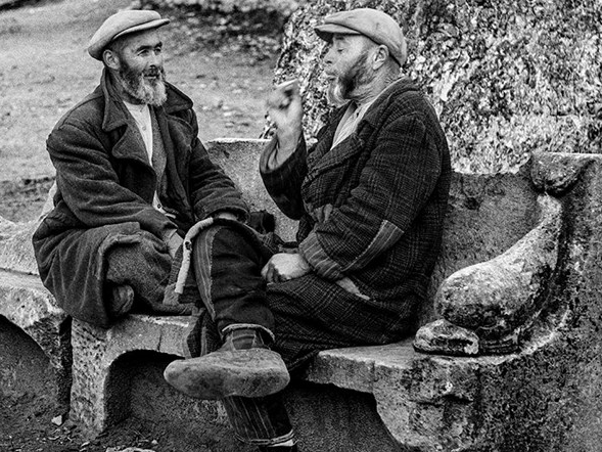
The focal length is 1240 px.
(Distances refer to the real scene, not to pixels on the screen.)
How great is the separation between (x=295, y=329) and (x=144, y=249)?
0.81 meters

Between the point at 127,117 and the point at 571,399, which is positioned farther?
the point at 127,117

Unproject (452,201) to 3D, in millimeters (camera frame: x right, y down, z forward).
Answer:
(527, -84, 4412)

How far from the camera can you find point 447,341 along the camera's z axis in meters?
3.80

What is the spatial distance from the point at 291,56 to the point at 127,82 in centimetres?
176

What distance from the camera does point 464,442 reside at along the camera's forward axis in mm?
3791

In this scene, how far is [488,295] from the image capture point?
3.80 metres

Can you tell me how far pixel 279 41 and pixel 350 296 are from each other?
12144 millimetres

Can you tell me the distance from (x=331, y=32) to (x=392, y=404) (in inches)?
50.7

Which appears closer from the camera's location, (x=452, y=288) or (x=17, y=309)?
(x=452, y=288)

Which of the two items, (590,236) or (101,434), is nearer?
(590,236)

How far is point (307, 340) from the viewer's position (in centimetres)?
406

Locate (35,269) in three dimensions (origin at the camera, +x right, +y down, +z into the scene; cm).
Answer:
(-121, 20, 561)

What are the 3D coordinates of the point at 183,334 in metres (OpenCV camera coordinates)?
(-0.42, 0.39, 4.47)

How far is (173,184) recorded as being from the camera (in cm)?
508

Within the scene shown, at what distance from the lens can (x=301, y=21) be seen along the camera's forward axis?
6.63m

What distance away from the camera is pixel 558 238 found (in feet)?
13.1

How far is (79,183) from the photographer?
15.6 feet

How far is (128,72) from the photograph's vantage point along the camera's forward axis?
494cm

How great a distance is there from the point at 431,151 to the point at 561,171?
41 cm

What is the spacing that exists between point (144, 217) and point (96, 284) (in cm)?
32
